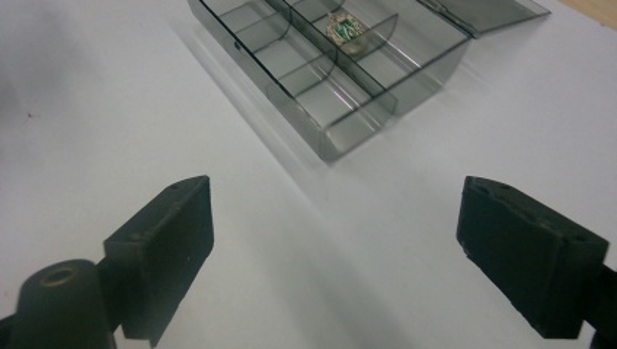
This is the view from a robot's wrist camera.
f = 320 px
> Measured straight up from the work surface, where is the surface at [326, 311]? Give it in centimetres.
0.0
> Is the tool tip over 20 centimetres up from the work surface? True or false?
false
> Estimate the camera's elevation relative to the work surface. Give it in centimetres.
18.4
